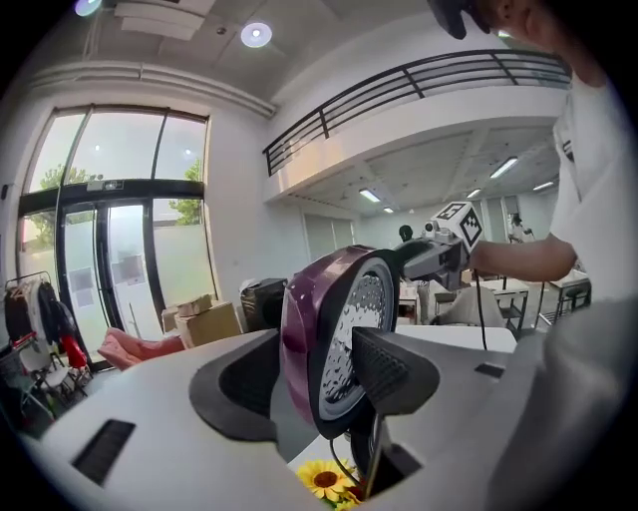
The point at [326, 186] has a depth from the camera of 333.6 cm.
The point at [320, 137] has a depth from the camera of 222.5 cm.
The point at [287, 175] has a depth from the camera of 251.5 cm.
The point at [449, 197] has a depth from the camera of 426.9 cm.
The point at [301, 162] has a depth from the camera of 228.6 cm.
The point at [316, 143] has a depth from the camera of 228.2 cm.
